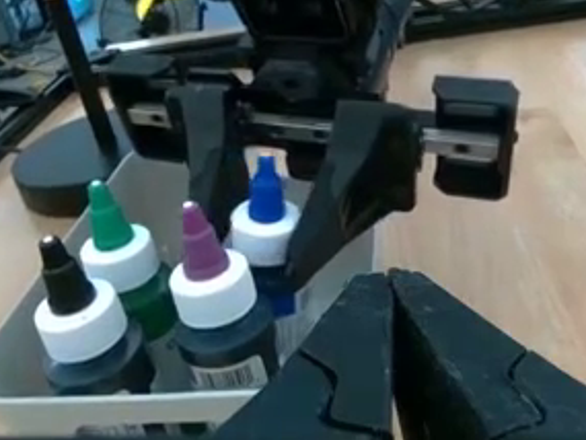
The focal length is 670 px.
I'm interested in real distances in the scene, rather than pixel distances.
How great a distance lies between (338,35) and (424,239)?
6.29 inches

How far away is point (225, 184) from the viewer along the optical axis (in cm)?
27.2

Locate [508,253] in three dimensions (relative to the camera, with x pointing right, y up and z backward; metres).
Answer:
(0.119, -0.018, -0.363)

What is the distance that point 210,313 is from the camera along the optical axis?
0.22 metres

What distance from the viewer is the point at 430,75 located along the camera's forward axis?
0.60m

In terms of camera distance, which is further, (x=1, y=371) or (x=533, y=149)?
(x=533, y=149)

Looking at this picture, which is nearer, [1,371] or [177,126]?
[1,371]

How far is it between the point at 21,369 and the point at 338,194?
0.13 m

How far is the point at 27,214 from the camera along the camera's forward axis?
0.52 m

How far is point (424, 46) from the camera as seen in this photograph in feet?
2.21

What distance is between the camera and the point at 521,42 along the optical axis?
0.64 metres

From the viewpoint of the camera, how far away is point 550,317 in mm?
317

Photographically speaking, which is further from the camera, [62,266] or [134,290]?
[134,290]

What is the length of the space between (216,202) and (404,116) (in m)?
0.08

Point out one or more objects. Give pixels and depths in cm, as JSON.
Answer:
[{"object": "blue-tipped bottle", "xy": [264, 214], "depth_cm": 24.3}]

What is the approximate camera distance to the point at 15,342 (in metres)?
0.25

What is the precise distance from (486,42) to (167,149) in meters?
0.45

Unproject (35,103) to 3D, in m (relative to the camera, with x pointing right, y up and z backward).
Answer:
(-0.265, 0.121, -0.693)
